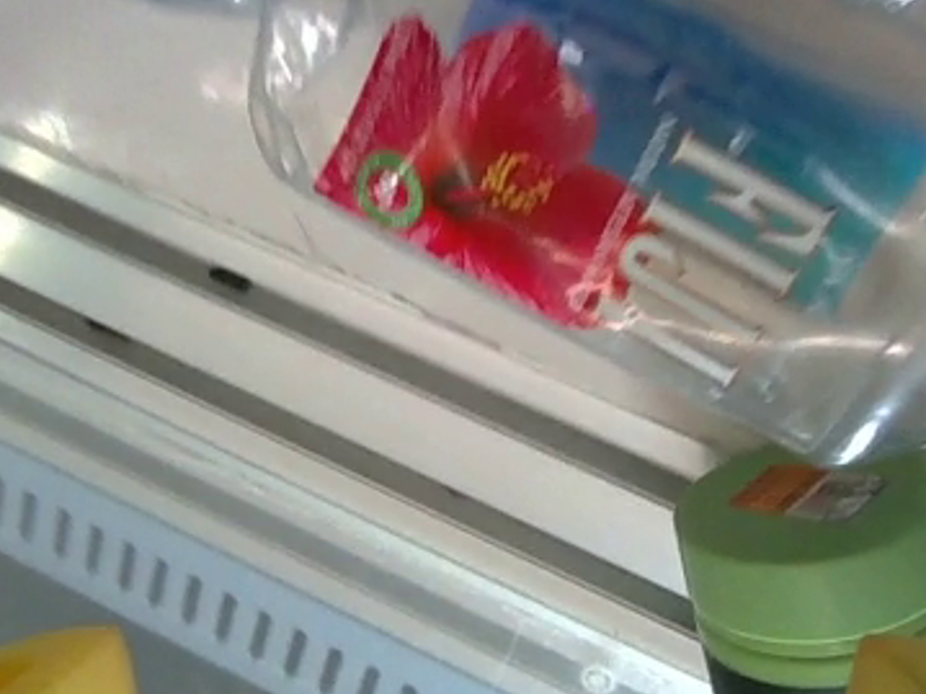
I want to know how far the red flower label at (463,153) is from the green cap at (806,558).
about 3.5 in
